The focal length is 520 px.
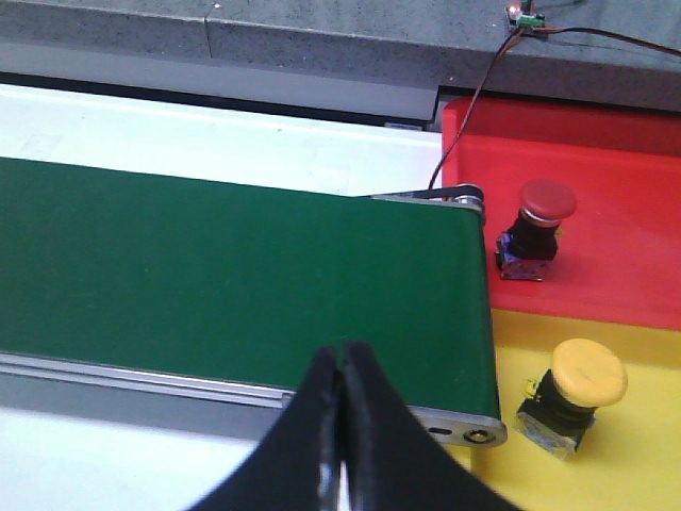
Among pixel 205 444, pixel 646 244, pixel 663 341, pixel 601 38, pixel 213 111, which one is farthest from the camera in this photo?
pixel 213 111

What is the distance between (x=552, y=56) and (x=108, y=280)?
0.40m

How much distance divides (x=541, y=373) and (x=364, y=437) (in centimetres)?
31.2

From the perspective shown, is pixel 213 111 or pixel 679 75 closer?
pixel 679 75

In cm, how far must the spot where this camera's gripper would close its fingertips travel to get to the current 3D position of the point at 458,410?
16.6

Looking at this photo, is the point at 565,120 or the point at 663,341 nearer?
the point at 663,341

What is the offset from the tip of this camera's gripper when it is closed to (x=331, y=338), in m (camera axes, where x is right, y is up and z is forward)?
(-0.006, -0.020, 0.172)

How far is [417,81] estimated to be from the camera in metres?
0.49

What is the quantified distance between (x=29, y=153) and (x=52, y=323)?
0.27m

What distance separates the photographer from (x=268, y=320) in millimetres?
294

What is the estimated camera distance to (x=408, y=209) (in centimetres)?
35.8

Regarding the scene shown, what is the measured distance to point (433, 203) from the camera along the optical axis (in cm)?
36.2

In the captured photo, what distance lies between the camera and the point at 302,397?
0.298 ft

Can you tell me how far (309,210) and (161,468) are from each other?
0.18 m

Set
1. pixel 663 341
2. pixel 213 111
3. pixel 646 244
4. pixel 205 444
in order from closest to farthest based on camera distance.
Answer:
pixel 205 444
pixel 663 341
pixel 646 244
pixel 213 111

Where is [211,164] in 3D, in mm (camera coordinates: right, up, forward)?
(-117, 73, 489)

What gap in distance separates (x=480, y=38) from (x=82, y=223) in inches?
14.32

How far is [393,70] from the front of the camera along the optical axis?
0.49 metres

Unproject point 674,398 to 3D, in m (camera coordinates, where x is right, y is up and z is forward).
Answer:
(0.221, -0.102, 0.346)

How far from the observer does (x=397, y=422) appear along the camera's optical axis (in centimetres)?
8.2

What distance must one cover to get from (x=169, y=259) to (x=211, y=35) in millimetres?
258

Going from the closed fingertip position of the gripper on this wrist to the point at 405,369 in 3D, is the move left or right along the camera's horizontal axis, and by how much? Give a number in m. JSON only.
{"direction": "right", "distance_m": 0.033}

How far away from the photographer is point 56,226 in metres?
0.34

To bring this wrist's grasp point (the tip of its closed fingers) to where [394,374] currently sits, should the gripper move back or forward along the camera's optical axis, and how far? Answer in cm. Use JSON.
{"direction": "forward", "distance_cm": 15.9}

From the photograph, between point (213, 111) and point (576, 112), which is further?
point (213, 111)

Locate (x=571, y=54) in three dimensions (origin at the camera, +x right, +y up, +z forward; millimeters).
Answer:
(204, 164, 460)

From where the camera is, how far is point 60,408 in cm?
32.5
